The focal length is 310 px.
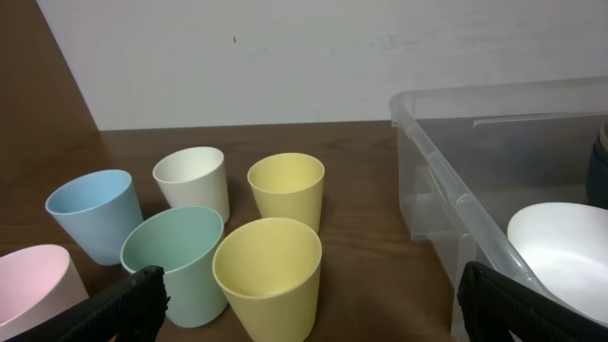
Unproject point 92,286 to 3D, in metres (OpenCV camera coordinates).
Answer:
(-0.218, 0.117, 0.312)

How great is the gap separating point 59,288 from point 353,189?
1.044ft

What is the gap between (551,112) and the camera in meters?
0.330

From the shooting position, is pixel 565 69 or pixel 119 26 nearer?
pixel 565 69

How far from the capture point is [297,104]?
0.599 metres

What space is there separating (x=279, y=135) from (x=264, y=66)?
0.128 metres

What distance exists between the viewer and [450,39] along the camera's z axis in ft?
1.656

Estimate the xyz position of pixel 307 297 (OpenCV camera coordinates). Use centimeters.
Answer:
(0.1, 8.8, 21.5)

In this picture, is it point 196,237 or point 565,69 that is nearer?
point 196,237

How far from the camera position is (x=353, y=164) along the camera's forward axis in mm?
473

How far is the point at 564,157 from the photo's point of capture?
0.355m

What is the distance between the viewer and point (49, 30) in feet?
1.891

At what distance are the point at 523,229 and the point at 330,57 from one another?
0.403 m

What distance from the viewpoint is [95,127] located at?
0.676 metres

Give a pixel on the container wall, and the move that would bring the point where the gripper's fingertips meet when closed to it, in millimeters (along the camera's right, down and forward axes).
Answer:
(446, 180), offset (91, -28, 101)

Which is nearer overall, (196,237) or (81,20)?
(196,237)

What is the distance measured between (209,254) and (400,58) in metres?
0.460

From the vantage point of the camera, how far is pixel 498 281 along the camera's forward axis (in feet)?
0.232
